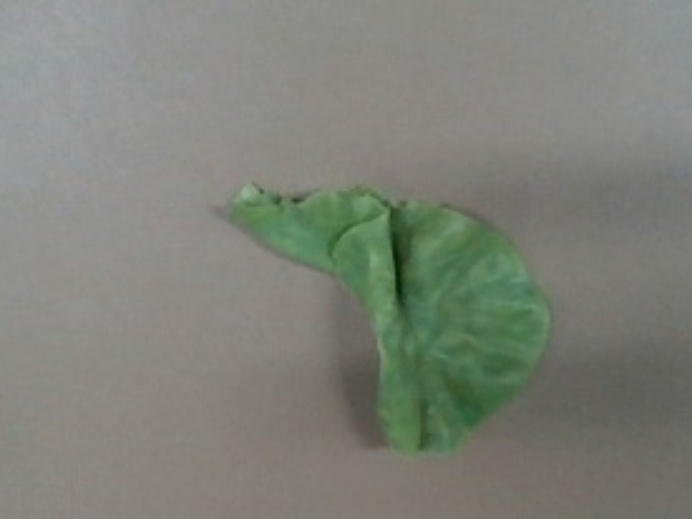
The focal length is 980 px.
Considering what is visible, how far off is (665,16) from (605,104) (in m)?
0.043

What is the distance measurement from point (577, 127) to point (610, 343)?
9.6 cm

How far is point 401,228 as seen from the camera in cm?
42.1

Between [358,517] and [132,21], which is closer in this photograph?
[132,21]

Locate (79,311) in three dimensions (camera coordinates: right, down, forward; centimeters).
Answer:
(-11.7, 2.3, 42.0)

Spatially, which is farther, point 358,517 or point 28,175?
point 358,517

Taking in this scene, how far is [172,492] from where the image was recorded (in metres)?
0.434

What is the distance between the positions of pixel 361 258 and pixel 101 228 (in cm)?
11.2

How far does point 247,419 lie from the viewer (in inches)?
16.99

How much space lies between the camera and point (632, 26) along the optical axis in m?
0.418

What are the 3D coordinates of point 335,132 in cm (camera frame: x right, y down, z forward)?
(-0.5, -5.4, 41.7)

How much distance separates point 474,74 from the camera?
0.417m

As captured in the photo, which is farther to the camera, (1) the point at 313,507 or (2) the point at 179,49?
(1) the point at 313,507

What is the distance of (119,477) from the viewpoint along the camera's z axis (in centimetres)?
43.1

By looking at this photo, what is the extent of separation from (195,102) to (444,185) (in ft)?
0.366

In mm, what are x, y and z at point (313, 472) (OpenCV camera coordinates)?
(-15, 96, 437)

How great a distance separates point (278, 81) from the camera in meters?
0.412

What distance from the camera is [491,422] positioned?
0.438 metres

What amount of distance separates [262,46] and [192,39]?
0.030 m

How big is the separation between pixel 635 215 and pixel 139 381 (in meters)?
0.228

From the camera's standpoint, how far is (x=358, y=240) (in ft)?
1.358
